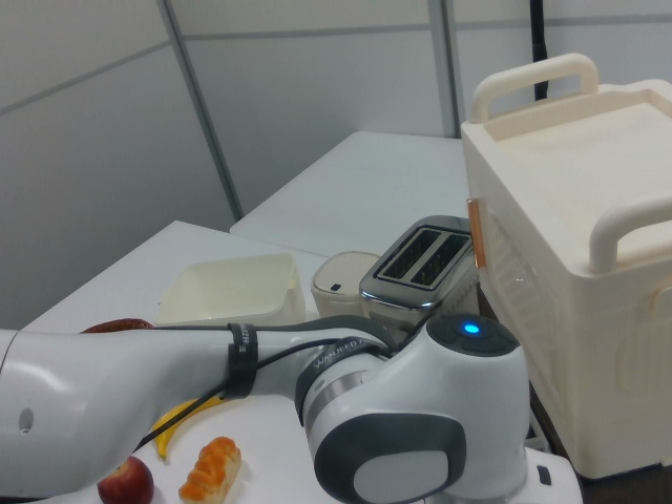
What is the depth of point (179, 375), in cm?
50.5
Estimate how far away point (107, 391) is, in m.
0.42
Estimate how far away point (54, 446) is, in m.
0.40
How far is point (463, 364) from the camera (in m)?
0.46
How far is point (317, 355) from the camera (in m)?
0.54
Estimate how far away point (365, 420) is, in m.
0.46
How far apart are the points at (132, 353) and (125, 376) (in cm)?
2.4
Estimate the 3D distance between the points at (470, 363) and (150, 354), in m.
0.23
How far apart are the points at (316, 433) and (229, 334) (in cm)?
11.8
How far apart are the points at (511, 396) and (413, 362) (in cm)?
7.6
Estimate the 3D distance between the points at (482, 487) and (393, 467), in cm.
9.0
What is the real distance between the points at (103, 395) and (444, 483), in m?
0.25
